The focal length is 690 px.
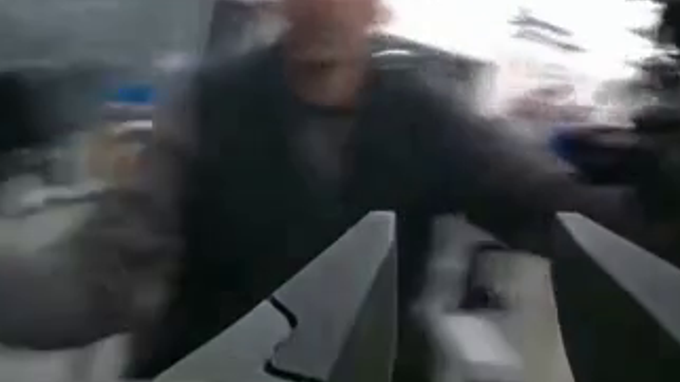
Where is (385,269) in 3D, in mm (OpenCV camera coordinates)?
(6, 10, 87)

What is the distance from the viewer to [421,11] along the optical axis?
4615 millimetres

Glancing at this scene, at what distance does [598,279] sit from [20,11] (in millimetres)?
4651

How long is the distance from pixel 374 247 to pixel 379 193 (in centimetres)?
60.2

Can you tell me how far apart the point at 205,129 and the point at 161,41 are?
13.234 feet

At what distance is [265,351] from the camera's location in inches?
2.61

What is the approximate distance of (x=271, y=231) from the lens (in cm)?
68.8

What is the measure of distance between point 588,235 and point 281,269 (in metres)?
0.607

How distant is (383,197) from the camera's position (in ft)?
2.269

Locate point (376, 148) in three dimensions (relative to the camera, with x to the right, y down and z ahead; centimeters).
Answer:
(3.9, -4.4, 69.3)

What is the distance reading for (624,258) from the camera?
0.084 meters

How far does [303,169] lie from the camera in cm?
68.7

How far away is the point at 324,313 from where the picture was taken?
73 mm

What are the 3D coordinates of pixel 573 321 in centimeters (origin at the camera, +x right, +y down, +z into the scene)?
(3.2, 1.8, 9.3)

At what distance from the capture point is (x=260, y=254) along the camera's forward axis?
0.691 meters

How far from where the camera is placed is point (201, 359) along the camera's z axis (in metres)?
0.066
